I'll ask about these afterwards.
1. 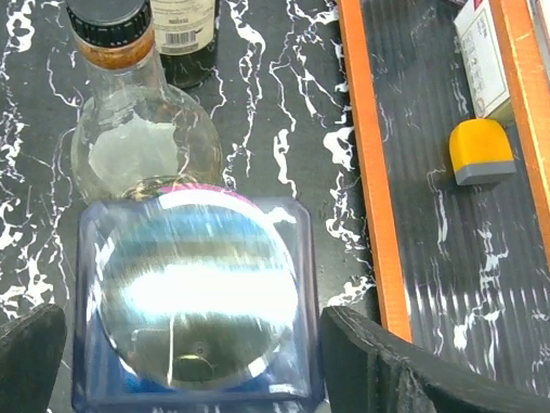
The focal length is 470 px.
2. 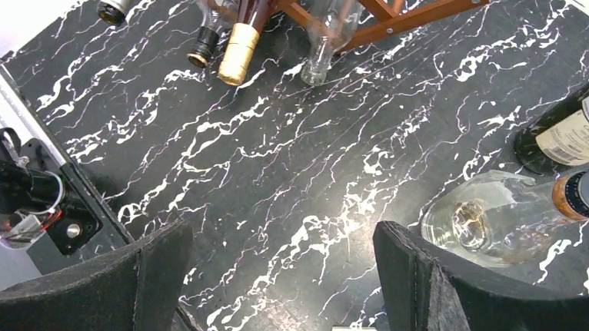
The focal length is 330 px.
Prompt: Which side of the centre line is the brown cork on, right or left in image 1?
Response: left

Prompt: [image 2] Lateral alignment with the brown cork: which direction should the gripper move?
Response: right

